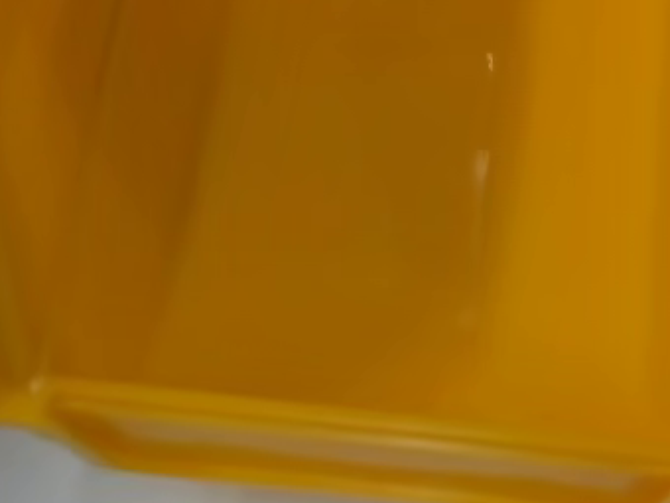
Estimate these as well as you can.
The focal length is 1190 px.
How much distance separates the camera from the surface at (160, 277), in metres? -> 0.269 metres.
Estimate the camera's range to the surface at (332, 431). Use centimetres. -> 20.2 centimetres.
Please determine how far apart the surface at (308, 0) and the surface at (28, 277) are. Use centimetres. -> 13.3 centimetres.
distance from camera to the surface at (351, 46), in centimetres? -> 30.2 centimetres.
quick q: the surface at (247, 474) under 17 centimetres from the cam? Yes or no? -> No.
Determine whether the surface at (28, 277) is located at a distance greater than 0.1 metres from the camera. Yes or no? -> Yes.
